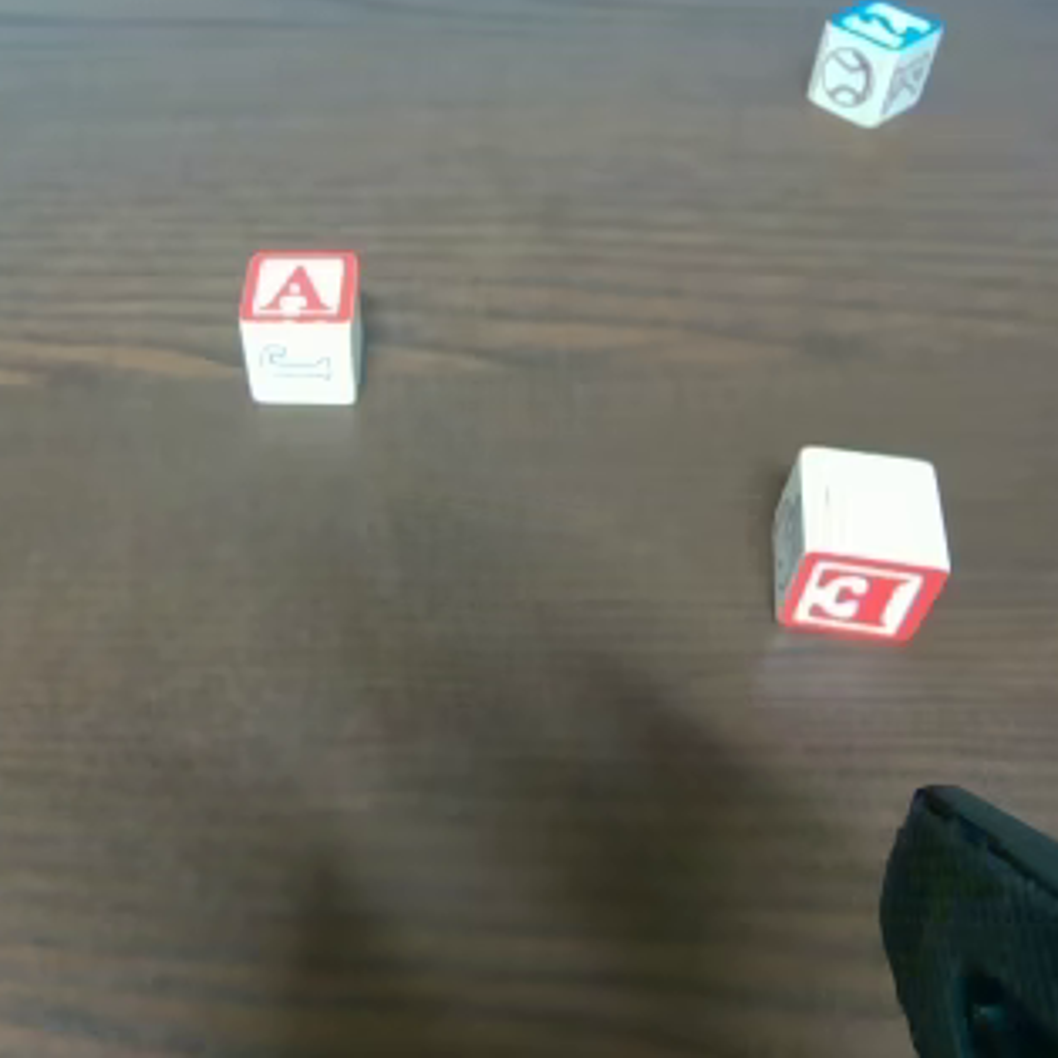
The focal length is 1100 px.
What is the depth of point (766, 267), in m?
0.343
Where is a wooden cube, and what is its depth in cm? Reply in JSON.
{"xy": [857, 523], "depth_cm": 23.7}
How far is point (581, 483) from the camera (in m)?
0.287
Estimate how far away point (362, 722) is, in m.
0.243
